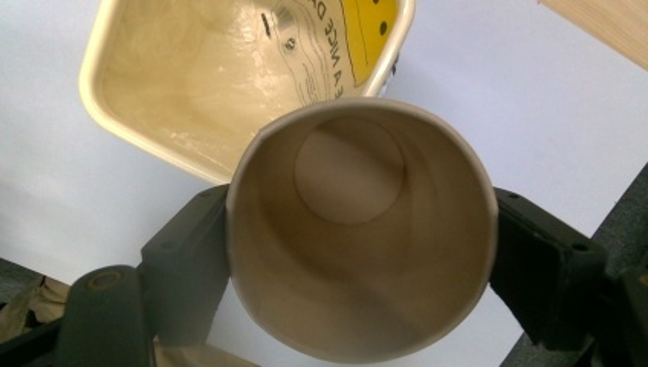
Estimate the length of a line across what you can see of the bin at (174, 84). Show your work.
Actual size ~ 17.0 cm
Edge pixels: (80, 91), (378, 91)
Apparent size = 378 - 80 = 298 px
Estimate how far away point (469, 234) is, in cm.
9.3
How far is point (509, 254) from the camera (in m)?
0.082
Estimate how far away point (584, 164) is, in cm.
36.0
